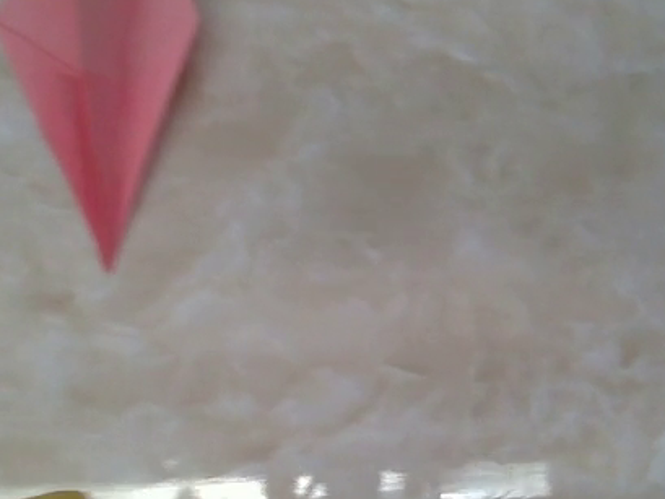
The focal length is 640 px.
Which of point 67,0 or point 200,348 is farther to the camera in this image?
point 67,0

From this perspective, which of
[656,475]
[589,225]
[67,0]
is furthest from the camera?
[67,0]

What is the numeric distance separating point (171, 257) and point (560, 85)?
0.220 m

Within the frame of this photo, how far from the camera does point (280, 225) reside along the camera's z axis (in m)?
0.312

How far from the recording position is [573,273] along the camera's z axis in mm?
306

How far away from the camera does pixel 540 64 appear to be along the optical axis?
0.342 m

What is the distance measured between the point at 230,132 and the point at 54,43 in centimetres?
10.3

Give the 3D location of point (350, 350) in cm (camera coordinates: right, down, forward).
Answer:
(0.9, 4.7, 29.3)

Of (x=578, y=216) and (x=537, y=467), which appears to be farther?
(x=578, y=216)

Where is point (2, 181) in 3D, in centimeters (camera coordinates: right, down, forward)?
(-15.7, -3.2, 31.8)

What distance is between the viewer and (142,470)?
0.908 feet

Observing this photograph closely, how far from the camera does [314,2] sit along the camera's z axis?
352 mm

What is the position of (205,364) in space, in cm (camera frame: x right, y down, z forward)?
(-5.7, 5.2, 29.1)

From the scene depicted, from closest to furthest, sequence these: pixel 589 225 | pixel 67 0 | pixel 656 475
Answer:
pixel 656 475 → pixel 589 225 → pixel 67 0

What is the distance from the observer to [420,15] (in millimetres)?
351

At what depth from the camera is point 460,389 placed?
11.34 inches

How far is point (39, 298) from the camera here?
0.300 m

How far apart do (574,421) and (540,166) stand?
0.421 feet

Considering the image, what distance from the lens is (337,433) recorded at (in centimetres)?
28.2

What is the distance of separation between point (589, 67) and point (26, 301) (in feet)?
1.009

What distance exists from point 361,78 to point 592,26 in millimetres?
134

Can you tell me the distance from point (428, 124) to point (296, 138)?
68 mm

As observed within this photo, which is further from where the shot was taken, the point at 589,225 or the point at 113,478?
the point at 589,225
